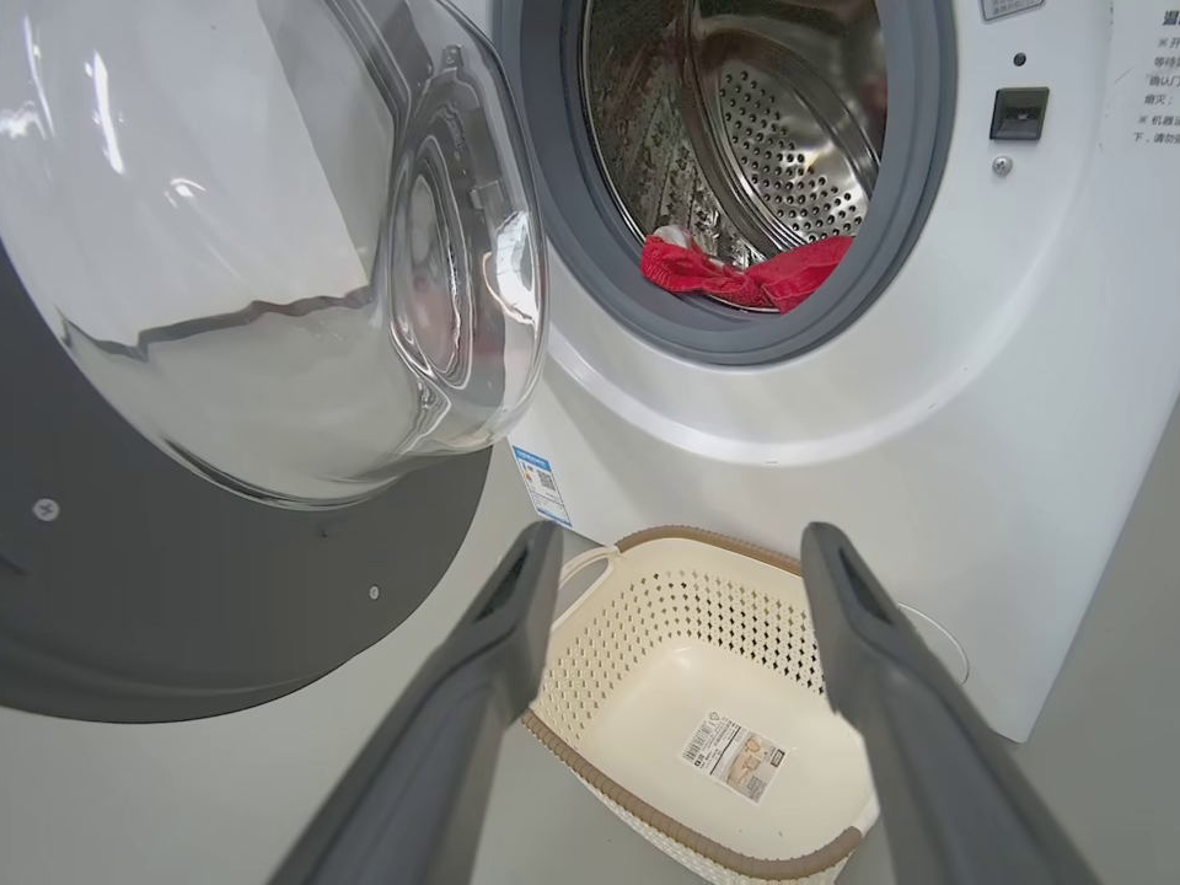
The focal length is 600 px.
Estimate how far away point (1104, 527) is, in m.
0.345
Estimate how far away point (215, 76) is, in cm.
20.9
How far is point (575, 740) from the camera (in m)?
0.573
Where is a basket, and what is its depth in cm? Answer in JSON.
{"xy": [681, 714], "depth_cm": 59.6}
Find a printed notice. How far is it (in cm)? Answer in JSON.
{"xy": [730, 754], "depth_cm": 55.6}
